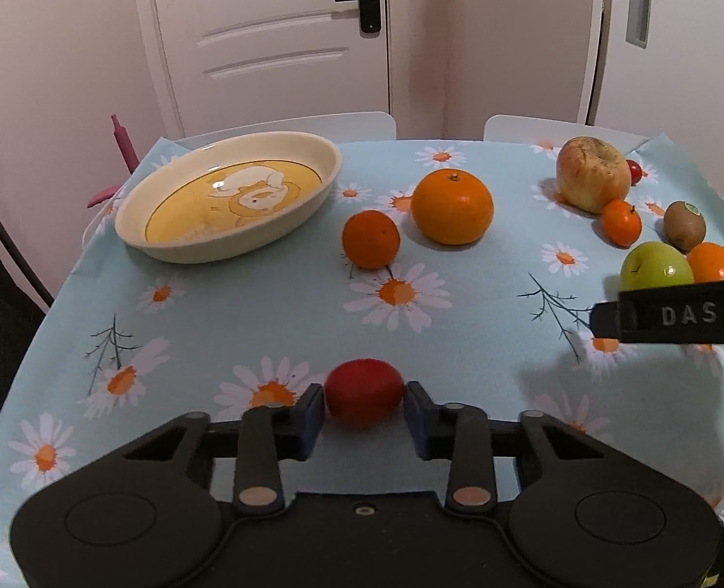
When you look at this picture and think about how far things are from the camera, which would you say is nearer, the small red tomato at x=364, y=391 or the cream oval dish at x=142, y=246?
The small red tomato is closest.
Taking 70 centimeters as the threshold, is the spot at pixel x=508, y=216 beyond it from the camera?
no
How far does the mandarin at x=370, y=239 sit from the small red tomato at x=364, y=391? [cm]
Around 10.1 centimeters.
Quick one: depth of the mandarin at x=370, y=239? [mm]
About 216 millimeters.
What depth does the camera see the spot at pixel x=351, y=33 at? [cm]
The camera is 95.1 centimeters from the spot at pixel x=351, y=33.
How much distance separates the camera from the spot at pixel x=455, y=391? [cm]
It's roughly 16.6 centimeters from the lens.
